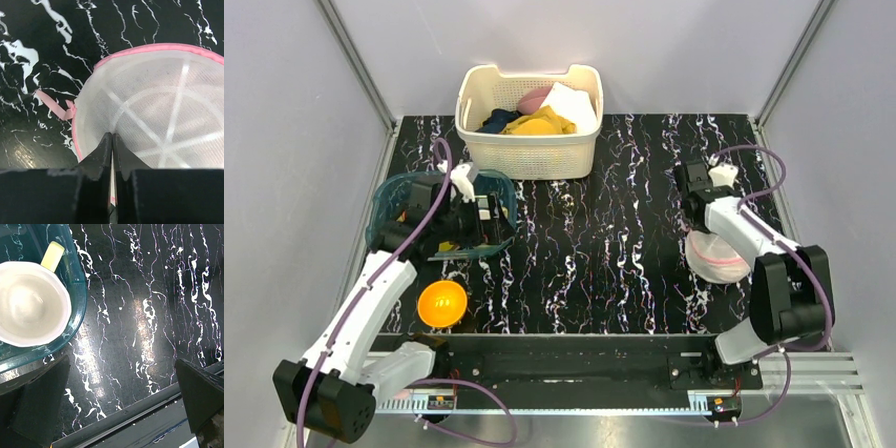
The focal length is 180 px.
Could you check if the cream cup seen at (23,303) is closer to the camera than 0.6m?
=> Yes
What distance separates the cream cup seen at (23,303) from pixel (211,415)? In meters, please. Reply in plain English.
=> The actual distance between the cream cup seen at (23,303) and pixel (211,415) is close to 0.264m.
Depth reading at the teal bowl seen at (76,294)? In meters, please. Reply in plain English.
=> Along the camera's viewing axis, the teal bowl seen at (76,294) is 0.232m out.
What's the depth of pixel (171,240) in this frame? In meters, please. Reply in plain English.
=> The distance between the lens and pixel (171,240) is 0.372m.
